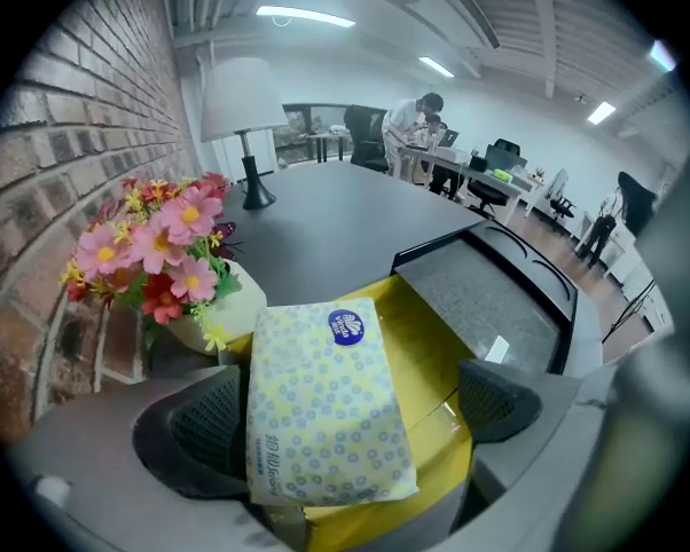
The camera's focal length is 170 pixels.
pale yellow dotted tissue pack position in the image = 327,400
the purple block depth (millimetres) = Can't see any purple block.
